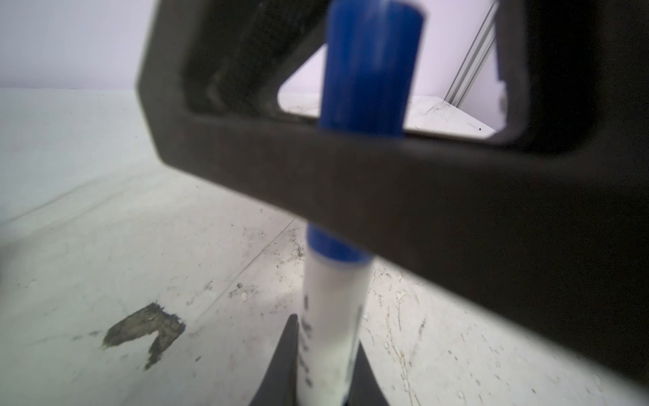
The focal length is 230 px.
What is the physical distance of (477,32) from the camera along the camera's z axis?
48.5cm

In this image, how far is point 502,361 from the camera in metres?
0.14

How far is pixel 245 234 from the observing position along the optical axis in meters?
0.16

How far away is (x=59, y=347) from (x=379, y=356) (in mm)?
150

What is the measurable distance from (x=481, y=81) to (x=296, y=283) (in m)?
0.60

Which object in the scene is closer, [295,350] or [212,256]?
[295,350]

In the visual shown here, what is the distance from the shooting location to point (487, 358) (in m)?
0.14

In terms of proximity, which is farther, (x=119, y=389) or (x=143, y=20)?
(x=143, y=20)

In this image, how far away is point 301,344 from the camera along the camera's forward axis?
5.7cm

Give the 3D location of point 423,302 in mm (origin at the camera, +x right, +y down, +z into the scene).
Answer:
(70, 65, 154)

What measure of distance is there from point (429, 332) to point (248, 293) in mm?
112

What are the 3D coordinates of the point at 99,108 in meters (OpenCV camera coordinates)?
(-0.217, -0.084, 0.224)

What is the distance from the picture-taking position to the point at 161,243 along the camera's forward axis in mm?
143

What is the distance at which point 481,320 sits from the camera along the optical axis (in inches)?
6.10

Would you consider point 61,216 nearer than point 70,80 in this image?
Yes

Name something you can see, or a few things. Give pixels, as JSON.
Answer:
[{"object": "blue pen cap", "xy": [368, 63]}, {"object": "white pen", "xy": [334, 309]}]

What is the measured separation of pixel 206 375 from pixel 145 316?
4.3 centimetres

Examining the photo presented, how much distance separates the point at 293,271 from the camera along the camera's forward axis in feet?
0.49
